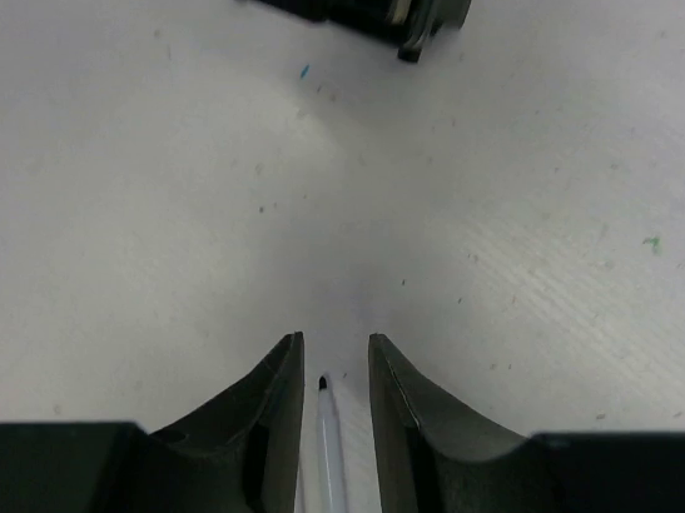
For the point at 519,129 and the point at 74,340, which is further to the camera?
the point at 74,340

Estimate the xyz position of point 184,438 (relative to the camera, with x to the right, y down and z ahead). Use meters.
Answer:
(-0.024, 0.028, 0.074)

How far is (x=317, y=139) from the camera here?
0.217 metres

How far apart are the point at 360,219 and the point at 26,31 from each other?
0.203 meters

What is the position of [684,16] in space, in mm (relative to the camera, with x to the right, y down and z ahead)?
(131, -92, 189)

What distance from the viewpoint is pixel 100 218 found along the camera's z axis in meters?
0.239

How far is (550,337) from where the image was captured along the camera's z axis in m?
0.194

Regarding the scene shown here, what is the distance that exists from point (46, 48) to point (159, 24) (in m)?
0.065

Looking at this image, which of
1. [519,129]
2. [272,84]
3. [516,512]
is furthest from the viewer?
[272,84]

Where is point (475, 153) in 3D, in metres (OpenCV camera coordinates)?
(0.054, -0.042, 0.203)

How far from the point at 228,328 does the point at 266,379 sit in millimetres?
122

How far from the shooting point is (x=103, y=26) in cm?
24.3

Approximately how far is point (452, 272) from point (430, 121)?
63 millimetres

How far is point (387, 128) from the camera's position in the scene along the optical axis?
0.211 metres

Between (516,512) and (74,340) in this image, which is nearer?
(516,512)

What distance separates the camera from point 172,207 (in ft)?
0.758

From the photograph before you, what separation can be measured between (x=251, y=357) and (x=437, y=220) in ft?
0.332

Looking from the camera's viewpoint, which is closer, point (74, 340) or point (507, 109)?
point (507, 109)

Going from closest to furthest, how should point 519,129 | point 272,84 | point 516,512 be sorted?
1. point 516,512
2. point 519,129
3. point 272,84

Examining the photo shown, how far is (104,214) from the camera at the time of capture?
0.239m

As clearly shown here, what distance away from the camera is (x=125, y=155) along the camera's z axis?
23.8 centimetres

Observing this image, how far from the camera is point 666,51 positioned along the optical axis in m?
0.189

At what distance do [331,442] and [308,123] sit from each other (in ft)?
0.457
